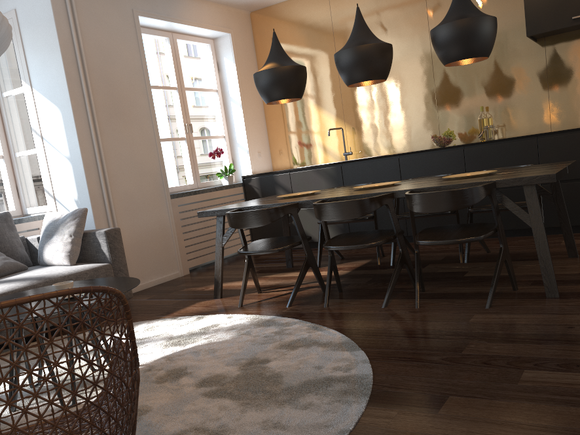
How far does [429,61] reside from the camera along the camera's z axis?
6097 mm

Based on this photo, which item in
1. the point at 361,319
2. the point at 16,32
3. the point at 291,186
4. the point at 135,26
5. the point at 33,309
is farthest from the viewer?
the point at 291,186

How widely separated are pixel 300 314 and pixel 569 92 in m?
3.62

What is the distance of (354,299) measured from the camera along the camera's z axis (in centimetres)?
376

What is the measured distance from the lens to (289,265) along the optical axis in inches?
210

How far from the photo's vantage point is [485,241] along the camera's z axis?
17.2ft

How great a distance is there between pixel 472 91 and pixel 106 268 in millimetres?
3957

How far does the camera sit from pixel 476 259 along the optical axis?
4.50m

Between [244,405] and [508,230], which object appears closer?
[244,405]

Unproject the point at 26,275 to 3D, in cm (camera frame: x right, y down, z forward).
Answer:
(-182, 40, 400)

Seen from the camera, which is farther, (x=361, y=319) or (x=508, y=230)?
(x=508, y=230)

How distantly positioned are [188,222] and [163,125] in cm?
1753

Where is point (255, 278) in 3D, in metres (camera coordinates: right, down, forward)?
(-0.26, 0.46, 4.33)

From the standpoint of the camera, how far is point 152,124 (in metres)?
5.58

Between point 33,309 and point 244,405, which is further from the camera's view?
point 244,405

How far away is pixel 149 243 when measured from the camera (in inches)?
213

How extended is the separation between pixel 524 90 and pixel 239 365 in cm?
431

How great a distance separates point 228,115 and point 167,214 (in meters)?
1.80

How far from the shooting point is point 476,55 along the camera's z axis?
3.65 metres

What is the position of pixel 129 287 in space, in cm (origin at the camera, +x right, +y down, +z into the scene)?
(-74, 32, 266)

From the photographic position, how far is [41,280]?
151 inches

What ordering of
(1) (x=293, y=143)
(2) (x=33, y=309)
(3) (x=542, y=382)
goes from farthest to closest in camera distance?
(1) (x=293, y=143) → (3) (x=542, y=382) → (2) (x=33, y=309)

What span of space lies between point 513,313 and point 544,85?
11.0 feet
